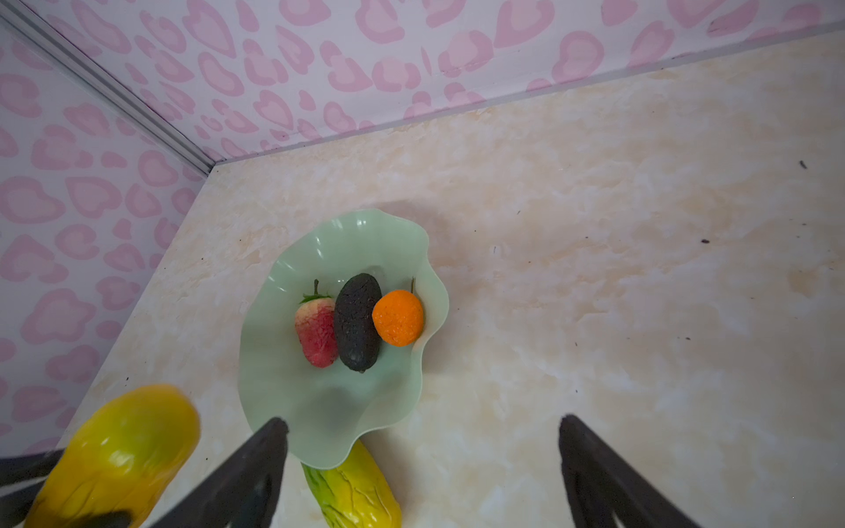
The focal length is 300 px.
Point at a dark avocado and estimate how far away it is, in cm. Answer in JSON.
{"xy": [359, 342], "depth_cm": 28.2}
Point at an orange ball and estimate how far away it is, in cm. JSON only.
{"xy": [397, 312], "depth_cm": 27.1}
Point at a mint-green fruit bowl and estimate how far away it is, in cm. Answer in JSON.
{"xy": [332, 404], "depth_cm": 29.0}
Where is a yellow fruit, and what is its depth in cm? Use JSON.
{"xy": [127, 452], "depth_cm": 12.6}
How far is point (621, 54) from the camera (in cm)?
36.3
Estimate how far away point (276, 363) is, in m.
0.312
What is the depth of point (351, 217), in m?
0.331
